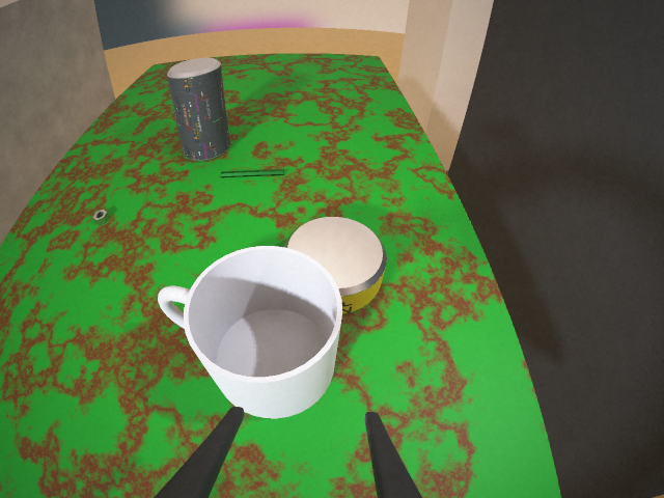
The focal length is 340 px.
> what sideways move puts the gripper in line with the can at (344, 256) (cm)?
Right: 2 cm.
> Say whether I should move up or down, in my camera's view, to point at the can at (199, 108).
Up.
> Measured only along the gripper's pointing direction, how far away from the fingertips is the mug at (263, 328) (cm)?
Roughly 13 cm.
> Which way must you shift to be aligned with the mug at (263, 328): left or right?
Left.
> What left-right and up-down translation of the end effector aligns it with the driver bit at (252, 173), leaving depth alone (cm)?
Left: 8 cm, then up: 13 cm.
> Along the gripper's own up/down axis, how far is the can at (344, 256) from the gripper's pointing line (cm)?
Up: 5 cm.
